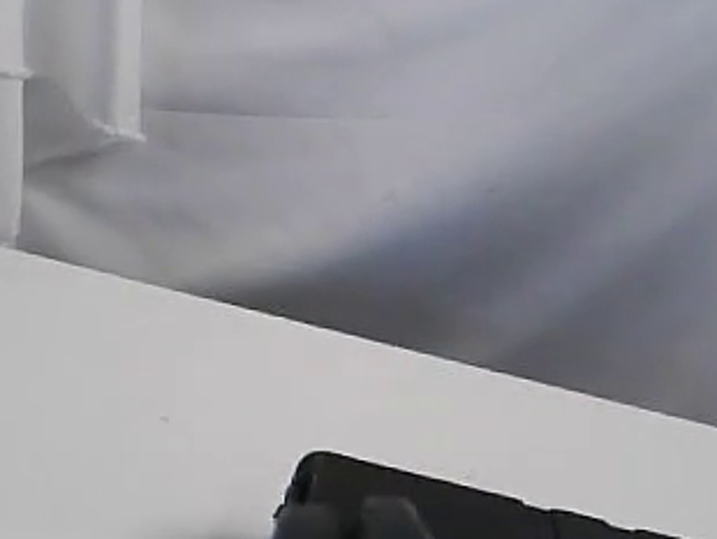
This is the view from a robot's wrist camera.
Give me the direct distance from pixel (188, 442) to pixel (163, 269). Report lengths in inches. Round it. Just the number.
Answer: 16
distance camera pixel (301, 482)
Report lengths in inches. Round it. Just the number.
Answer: 18
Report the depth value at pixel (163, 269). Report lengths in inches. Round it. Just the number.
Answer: 37
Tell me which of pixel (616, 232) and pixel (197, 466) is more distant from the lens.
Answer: pixel (616, 232)
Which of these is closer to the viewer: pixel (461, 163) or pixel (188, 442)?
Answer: pixel (188, 442)
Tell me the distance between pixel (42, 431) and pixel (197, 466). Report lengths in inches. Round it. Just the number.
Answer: 3
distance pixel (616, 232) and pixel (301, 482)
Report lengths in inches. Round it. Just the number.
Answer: 19
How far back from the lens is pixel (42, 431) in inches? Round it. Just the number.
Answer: 21
